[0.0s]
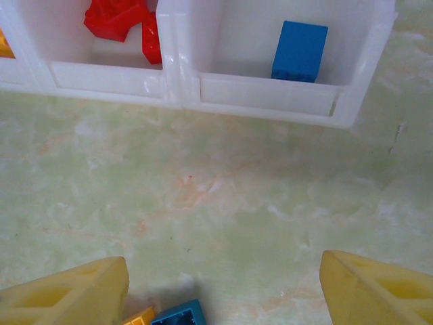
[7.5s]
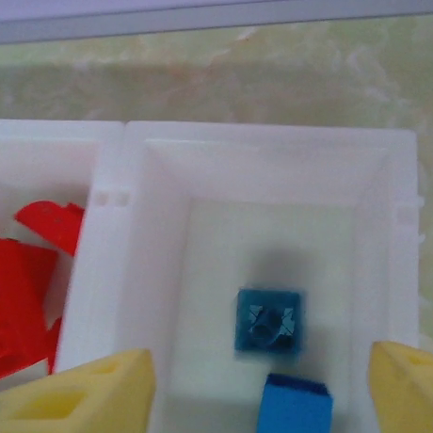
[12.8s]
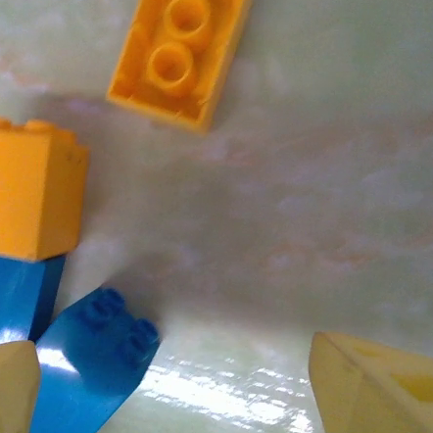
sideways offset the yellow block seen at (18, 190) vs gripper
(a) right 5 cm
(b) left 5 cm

b

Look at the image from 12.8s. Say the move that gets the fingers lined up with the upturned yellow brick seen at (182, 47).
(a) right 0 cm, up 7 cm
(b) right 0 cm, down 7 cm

a

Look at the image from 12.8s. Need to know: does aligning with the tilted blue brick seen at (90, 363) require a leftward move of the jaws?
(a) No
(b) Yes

b

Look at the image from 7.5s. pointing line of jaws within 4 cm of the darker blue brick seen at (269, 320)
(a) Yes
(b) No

b

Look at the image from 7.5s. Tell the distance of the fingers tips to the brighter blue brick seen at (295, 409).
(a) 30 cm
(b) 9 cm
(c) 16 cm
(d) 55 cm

b

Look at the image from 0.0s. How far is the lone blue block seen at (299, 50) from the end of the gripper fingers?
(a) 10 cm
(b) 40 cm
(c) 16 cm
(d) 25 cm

c

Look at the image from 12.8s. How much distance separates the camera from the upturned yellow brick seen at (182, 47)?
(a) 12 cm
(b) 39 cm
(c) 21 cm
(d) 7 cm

a

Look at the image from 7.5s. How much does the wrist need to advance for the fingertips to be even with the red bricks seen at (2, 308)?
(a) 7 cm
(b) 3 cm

a

